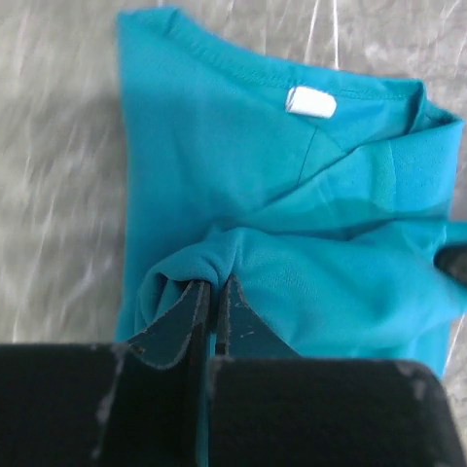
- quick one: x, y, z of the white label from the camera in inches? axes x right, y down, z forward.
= 1.4, -2.8, 7.8
